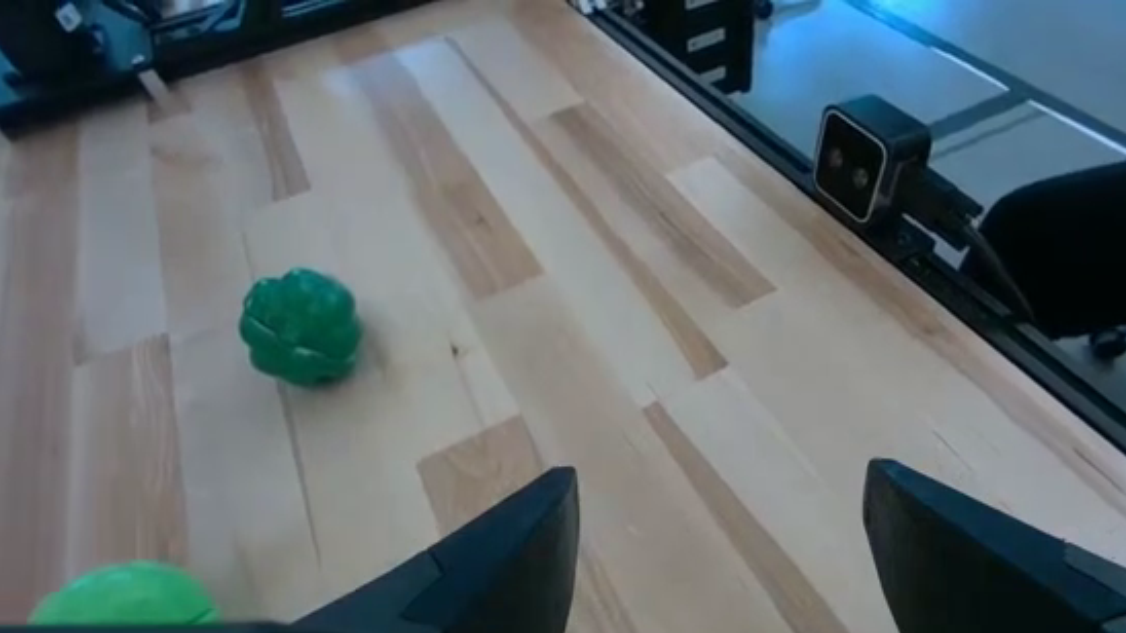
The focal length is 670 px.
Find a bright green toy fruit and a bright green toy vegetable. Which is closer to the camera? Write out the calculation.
Bright green toy fruit: at (142, 592), depth ≈ 20.2 cm
Bright green toy vegetable: at (303, 329), depth ≈ 27.8 cm
Depths: 20.2 < 27.8
Closer: bright green toy fruit
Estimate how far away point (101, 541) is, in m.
0.261
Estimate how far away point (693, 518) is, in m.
0.247
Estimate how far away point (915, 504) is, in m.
0.088
